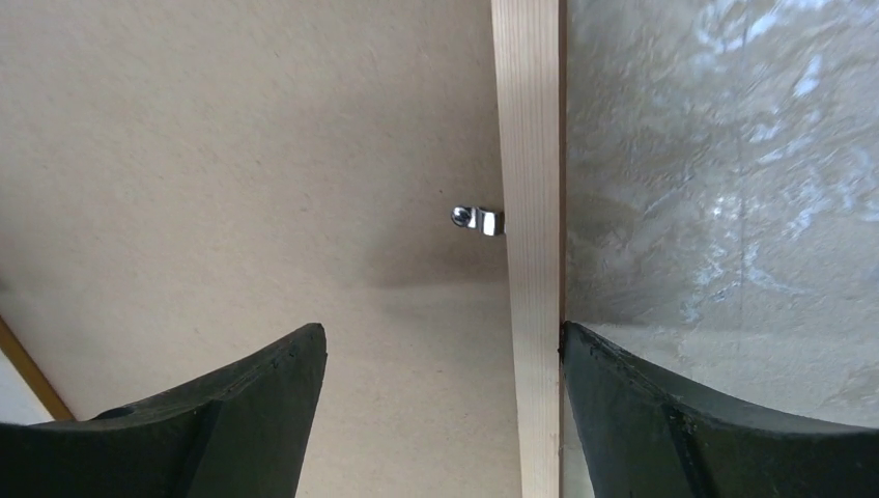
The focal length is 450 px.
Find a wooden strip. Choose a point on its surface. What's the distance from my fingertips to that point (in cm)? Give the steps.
Where the fingertips would meet: at (442, 335), depth ≈ 14.8 cm
Wooden strip: at (532, 99), depth ≈ 11.4 cm
Forward = object depth - fingertip depth = 11.4 - 14.8 = -3.4 cm
Right of the fingertips ≈ 2.3 cm
Down from the fingertips ≈ -6.6 cm
Straight-line distance = √(forward² + right² + down²) = √((-3.4)² + 2.3² + (-6.6)²) = 7.8 cm
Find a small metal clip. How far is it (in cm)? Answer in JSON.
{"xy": [474, 218], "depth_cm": 14.3}
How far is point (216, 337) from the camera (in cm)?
22.0
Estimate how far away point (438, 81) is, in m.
0.127
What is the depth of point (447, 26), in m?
0.119
